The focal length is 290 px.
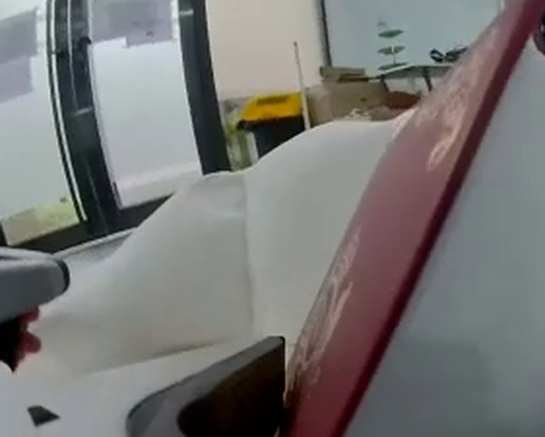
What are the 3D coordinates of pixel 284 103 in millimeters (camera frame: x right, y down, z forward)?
(47, -797, 2041)

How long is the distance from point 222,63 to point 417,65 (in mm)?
1339

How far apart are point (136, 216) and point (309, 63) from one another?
1.672 meters

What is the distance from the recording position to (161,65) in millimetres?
1900

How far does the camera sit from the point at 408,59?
6.887 ft

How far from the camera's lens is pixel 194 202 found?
500mm

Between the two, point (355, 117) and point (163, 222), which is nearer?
point (163, 222)

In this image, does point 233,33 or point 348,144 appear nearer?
point 348,144

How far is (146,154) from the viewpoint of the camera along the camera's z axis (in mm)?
2009

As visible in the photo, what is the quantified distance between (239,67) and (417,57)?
59.17 inches

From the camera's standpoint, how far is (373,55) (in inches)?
79.24

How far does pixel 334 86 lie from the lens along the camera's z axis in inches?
65.61

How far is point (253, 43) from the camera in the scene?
2046 mm

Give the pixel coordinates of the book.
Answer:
(458, 288)

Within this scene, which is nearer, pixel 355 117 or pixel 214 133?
pixel 355 117

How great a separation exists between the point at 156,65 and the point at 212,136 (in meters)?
0.598

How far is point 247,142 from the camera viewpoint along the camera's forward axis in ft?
6.845

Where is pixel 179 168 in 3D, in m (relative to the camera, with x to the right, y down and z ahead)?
(-0.636, -0.328, 2.094)
